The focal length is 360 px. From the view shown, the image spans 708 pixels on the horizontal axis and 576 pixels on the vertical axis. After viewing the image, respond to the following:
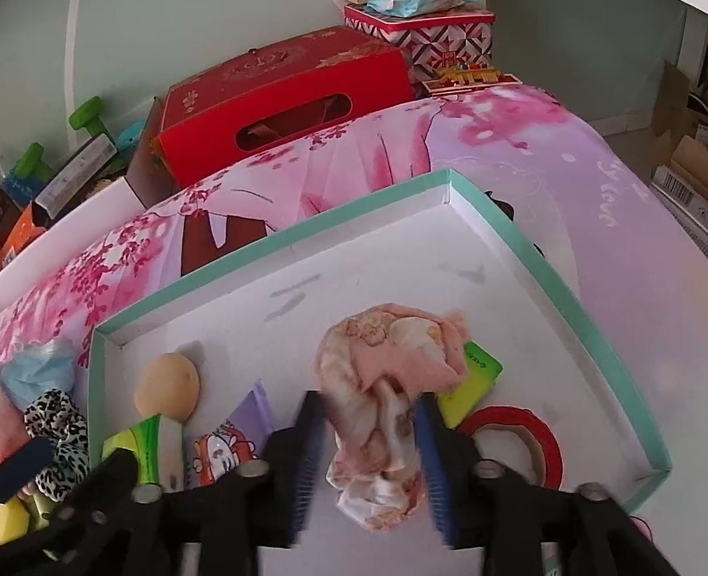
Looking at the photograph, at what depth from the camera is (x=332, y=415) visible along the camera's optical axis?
11.9cm

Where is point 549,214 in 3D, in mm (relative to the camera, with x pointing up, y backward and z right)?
(55, -228, 140)

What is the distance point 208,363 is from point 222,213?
14.6 cm

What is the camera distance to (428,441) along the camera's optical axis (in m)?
0.09

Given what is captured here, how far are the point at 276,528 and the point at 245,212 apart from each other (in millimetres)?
270

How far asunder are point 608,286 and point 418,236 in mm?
133

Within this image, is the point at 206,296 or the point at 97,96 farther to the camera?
the point at 97,96

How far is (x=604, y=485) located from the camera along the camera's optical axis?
12.4cm

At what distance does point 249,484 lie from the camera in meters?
0.07

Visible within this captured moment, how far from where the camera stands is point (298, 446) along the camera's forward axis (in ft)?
0.29

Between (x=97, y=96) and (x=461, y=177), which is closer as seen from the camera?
(x=461, y=177)

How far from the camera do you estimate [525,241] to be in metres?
0.19

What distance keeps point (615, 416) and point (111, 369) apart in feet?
1.07

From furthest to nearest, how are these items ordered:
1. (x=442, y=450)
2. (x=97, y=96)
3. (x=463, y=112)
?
(x=97, y=96) → (x=463, y=112) → (x=442, y=450)

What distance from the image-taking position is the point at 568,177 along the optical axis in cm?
24.7

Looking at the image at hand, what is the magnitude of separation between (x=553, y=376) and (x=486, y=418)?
0.166ft

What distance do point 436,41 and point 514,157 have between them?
1.033ft

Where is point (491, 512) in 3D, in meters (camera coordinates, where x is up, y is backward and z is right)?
(-0.048, -0.062, 0.030)

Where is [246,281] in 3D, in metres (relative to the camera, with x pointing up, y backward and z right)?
(0.005, -0.242, -0.075)

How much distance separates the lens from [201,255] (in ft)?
0.90

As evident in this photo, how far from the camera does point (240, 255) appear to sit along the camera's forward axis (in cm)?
22.7

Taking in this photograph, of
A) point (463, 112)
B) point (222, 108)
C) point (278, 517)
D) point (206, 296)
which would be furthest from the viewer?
point (222, 108)

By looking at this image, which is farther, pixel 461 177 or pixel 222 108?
pixel 222 108
